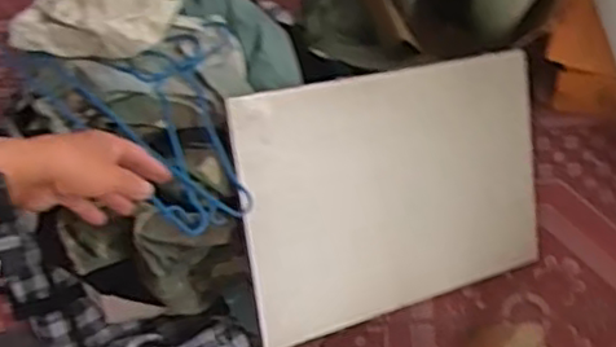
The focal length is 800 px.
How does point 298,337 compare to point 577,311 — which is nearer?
point 298,337

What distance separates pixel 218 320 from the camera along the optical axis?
4.225 feet

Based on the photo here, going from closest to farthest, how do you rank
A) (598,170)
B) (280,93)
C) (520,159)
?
(280,93) → (520,159) → (598,170)

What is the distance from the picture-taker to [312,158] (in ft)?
3.561

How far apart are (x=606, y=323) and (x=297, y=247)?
550 mm

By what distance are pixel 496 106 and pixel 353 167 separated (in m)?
0.243

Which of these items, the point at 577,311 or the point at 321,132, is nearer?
the point at 321,132

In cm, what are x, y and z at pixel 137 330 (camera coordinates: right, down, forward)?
(-27.4, 25.6, 132.0)

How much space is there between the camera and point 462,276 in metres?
1.215

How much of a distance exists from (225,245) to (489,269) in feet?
1.407

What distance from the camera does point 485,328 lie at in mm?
1270

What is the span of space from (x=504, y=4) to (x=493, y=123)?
0.581ft

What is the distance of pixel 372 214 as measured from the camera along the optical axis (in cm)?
114.7

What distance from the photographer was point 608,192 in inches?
51.56

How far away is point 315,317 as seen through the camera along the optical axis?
1.120m

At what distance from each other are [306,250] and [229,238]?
0.348 ft

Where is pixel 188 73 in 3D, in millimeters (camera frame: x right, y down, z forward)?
(-156, -131, 1069)

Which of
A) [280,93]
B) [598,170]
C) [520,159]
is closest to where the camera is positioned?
[280,93]

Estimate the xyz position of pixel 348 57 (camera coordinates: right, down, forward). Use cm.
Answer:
(6.7, -18.8, 129.8)

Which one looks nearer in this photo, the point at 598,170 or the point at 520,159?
the point at 520,159

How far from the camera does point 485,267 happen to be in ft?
4.037

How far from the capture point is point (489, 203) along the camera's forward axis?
1202 mm

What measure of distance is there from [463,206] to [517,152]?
117 millimetres
